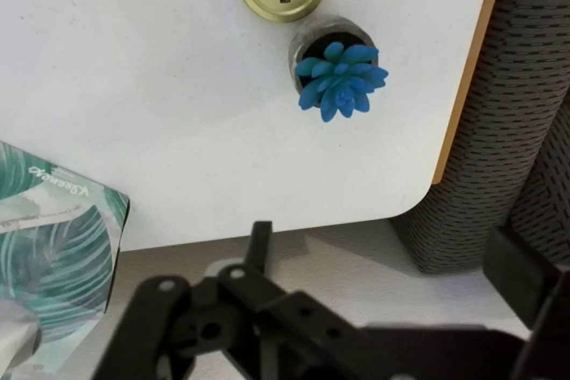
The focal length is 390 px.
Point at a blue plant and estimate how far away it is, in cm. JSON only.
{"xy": [344, 74], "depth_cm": 25.0}
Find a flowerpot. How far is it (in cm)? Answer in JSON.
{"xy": [327, 28], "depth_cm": 25.2}
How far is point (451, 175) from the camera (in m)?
0.527
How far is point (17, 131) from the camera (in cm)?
30.9
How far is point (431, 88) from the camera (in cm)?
35.4
